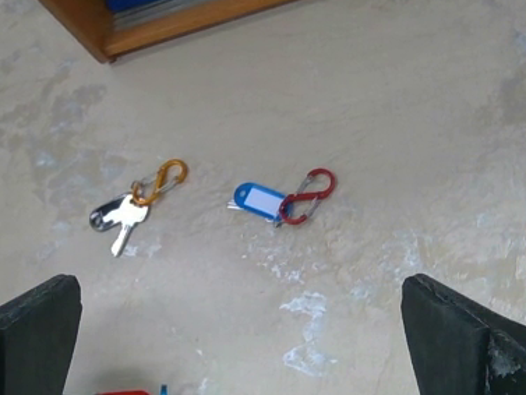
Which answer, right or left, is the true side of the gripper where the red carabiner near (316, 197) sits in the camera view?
right
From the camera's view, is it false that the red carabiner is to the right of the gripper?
no
